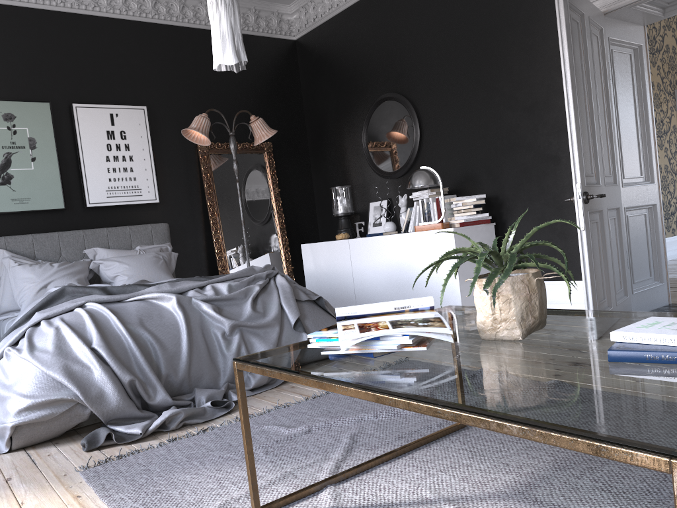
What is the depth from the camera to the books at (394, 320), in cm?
179.1
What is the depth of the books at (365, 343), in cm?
183.8
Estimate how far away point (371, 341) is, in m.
1.821
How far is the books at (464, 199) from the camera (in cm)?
539.0
